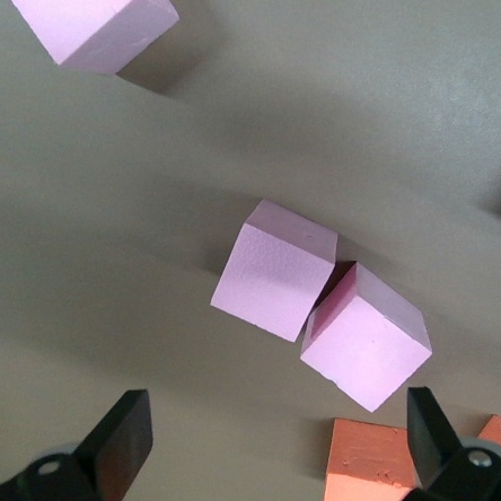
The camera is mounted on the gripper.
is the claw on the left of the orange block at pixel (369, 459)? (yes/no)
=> yes
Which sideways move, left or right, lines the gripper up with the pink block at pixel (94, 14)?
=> left
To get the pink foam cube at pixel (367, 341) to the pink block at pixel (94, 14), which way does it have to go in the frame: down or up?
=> up
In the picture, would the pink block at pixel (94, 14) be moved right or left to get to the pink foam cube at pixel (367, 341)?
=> right
